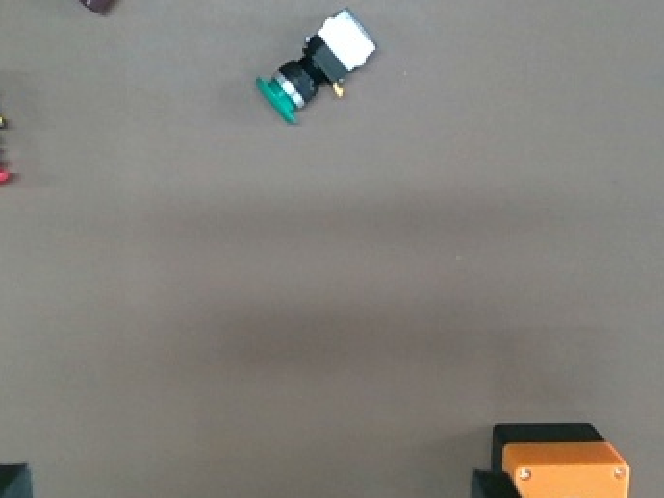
How far does pixel 351,141 sit from pixel 439,389?
Options: 4.1 in | 7.7 in | 14.3 in | 2.2 in
7.7 in
For this image, determine the depth of pixel 372,406.
Options: 41.2 in | 22.0 in
22.0 in
From pixel 153,68, how far is pixel 539,83?
Options: 10.4 in | 21.8 in
10.4 in
Distance of pixel 153,68 from the lens?
Options: 19.7 in | 37.3 in | 10.4 in
19.7 in
Camera-to-pixel 266,277 range?
Options: 63.9 in | 21.1 in | 12.1 in | 36.7 in
21.1 in
